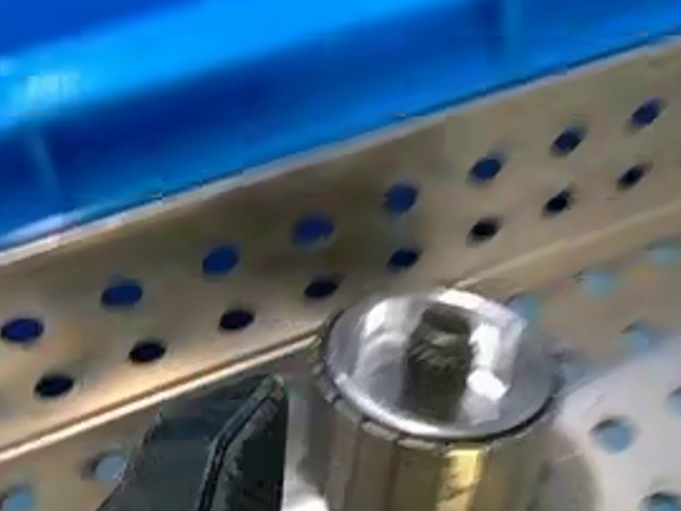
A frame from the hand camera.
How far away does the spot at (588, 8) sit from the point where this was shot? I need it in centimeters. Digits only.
15.0
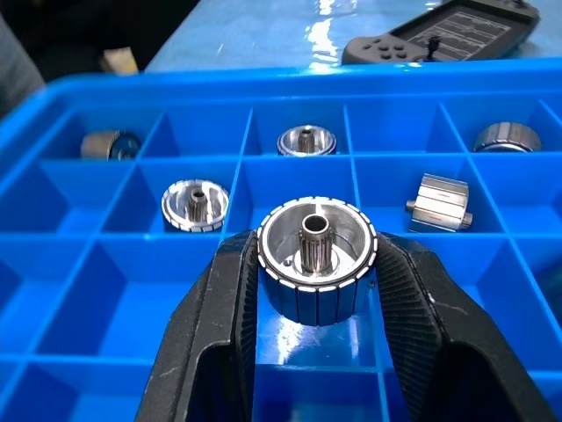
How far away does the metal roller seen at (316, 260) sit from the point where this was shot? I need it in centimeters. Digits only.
9.2
